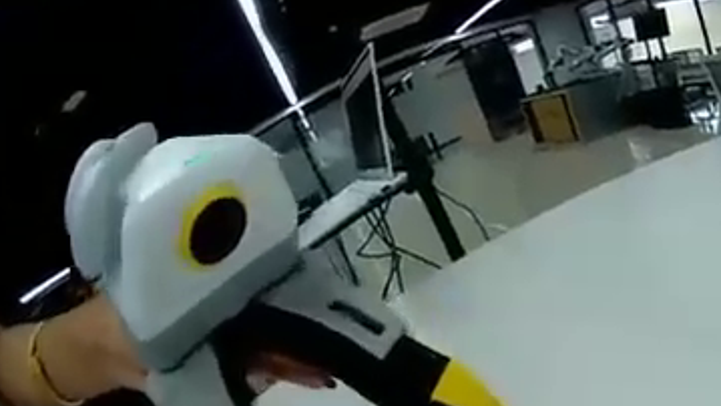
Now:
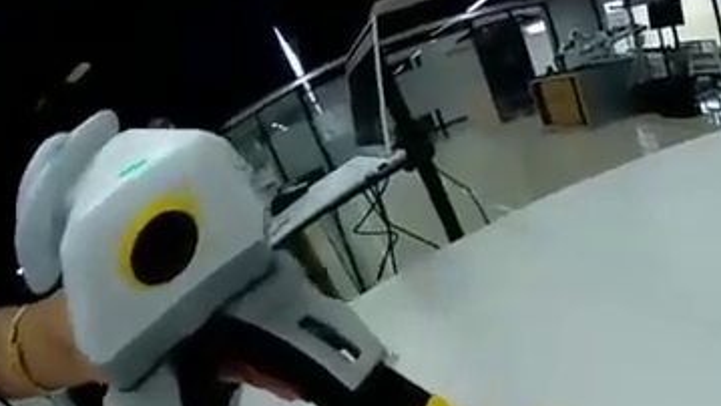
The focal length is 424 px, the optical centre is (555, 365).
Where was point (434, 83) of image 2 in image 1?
[426, 105]
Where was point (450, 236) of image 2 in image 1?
[452, 255]
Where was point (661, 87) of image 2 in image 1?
[650, 99]
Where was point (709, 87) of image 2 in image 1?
[699, 97]
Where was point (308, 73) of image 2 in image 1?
[302, 99]
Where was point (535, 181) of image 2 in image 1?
[530, 199]
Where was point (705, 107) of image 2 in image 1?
[695, 117]
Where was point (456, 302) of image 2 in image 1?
[464, 316]
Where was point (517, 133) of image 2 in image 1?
[509, 152]
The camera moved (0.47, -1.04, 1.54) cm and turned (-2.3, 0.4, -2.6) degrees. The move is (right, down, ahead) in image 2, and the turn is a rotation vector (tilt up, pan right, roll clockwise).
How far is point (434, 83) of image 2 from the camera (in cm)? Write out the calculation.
Match in image 1: (426, 105)
Lens distortion: too large to triangulate
Depth by eye: about 463.5 cm
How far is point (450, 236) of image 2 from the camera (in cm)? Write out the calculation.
Match in image 1: (452, 255)
Lens distortion: too large to triangulate
Depth by eye: about 86.2 cm
